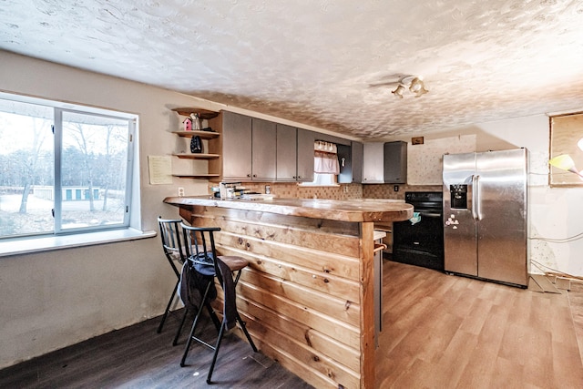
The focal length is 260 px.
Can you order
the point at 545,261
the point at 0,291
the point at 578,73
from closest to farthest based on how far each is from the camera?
the point at 0,291 < the point at 578,73 < the point at 545,261

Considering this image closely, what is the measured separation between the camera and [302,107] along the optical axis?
3.43 m

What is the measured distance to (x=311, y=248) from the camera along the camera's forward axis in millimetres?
1777

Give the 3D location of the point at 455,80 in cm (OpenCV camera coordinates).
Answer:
(161, -111, 254)

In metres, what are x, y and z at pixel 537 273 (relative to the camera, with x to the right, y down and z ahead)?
(3.76, 1.21, 3.97)

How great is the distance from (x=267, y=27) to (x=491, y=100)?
2.97 meters

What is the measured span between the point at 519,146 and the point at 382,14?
3.84 metres

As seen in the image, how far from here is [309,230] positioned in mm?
1798

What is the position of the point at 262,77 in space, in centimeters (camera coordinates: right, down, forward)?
(-28, -112, 250)

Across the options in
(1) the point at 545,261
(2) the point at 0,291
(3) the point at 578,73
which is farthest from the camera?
(1) the point at 545,261

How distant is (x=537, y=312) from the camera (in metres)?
2.81

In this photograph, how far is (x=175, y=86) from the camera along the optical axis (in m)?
2.72

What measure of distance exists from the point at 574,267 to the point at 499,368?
9.74ft

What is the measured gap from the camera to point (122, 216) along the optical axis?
2.91 metres

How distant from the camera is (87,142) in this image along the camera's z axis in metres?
2.61

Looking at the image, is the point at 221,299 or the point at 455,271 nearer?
the point at 221,299

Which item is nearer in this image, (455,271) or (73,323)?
(73,323)

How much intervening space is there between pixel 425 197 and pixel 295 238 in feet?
11.3

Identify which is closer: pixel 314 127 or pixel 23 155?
pixel 23 155

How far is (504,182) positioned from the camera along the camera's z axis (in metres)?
3.60

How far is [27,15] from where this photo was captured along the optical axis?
1583 mm

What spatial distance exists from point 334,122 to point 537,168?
309cm

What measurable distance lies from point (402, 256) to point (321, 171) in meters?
2.10
